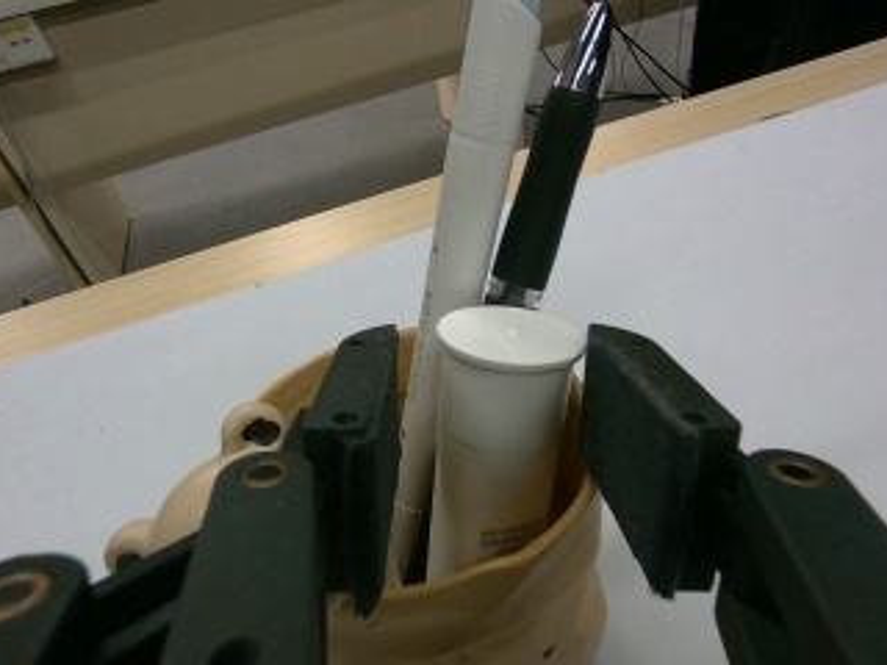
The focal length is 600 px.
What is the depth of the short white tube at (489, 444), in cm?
9.8
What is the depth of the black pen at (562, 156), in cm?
11.5
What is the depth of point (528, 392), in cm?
8.9
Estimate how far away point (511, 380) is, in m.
0.09
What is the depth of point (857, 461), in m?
0.18
